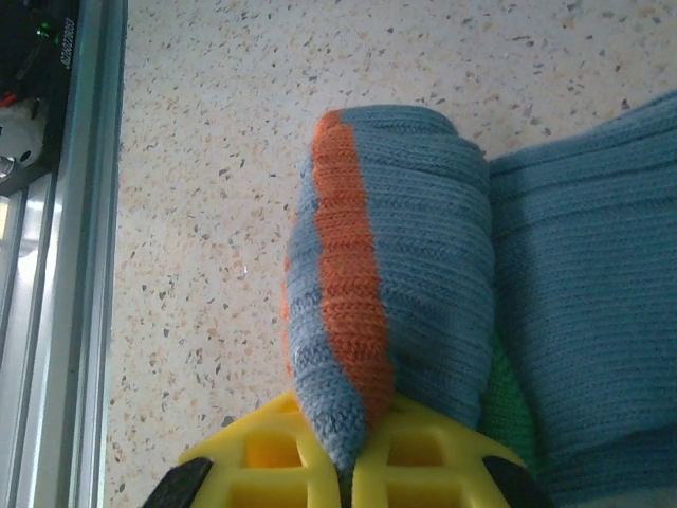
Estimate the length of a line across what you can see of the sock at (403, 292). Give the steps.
Real span ≈ 4.0 cm
Edge pixels: (285, 295), (490, 291)
Span in the image = sqrt((490 - 285)^2 + (295 - 291)^2) = 205 px
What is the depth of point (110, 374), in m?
0.174
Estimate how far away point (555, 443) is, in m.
0.082
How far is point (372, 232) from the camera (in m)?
0.081
